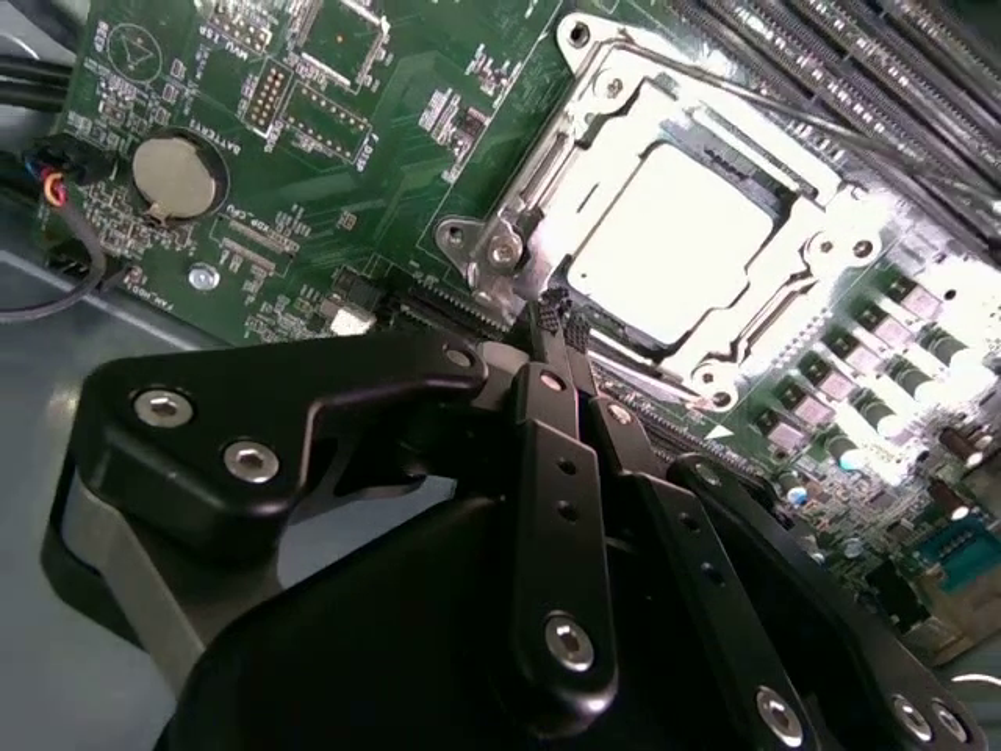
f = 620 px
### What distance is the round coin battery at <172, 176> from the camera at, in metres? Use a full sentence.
From the viewpoint of this photo, the round coin battery at <172, 176> is 0.150 m away.

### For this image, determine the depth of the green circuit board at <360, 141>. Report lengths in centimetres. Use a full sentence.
The distance from the camera to the green circuit board at <360, 141> is 15.2 cm.

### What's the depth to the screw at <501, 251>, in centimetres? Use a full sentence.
The camera sees the screw at <501, 251> at a depth of 16.0 cm.

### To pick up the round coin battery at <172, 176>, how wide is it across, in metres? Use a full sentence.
From the image, the width of the round coin battery at <172, 176> is estimated at 0.023 m.

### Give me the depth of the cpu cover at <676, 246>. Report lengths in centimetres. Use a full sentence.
The cpu cover at <676, 246> lies at roughly 15.7 cm from the camera.

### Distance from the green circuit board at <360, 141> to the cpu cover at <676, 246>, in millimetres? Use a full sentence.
From the cpu cover at <676, 246> to the green circuit board at <360, 141> it is 83 mm.

